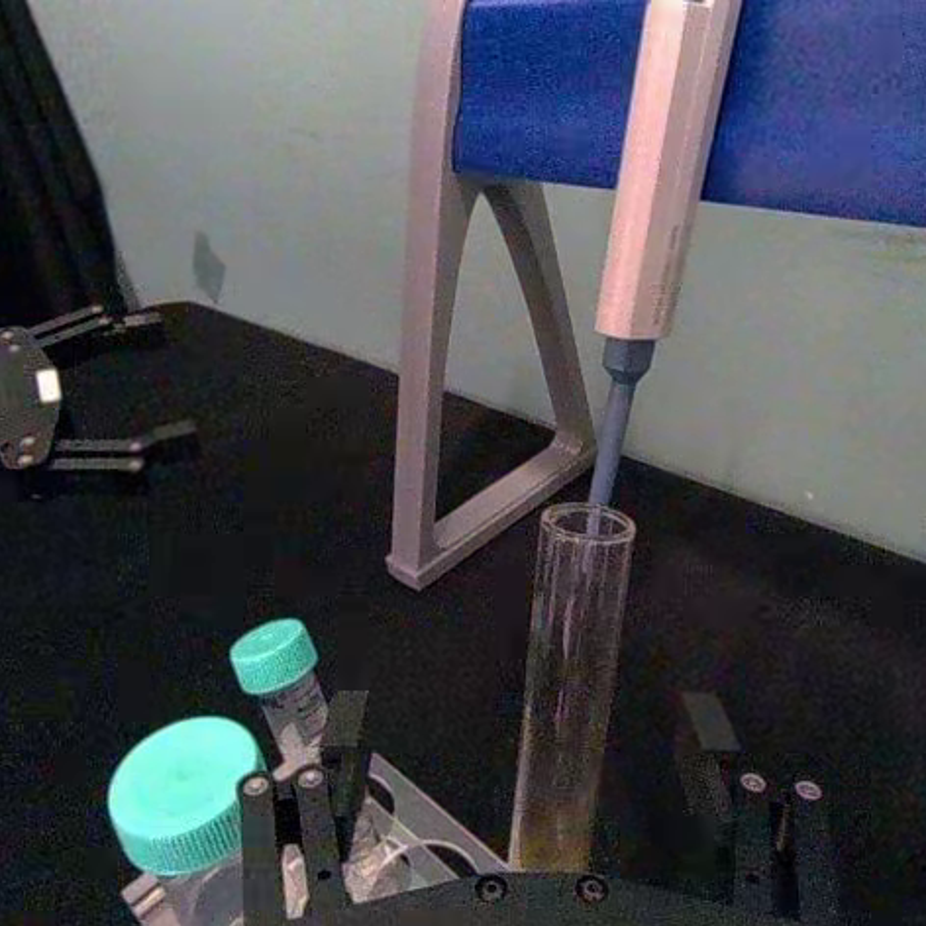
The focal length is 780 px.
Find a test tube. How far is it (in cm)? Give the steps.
Location: (583, 538)
Edge pixels: (527, 684), (613, 692)
Span in the image = √((613 - 527)² + (692 - 684)²) = 86 px
Real span ≈ 1.7 cm
Depth = focal length × real span / span in the image = 780 × 1.7 / 86 = 15.4 cm
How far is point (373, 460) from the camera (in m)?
0.53
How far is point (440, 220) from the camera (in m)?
0.34
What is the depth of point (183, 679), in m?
0.36
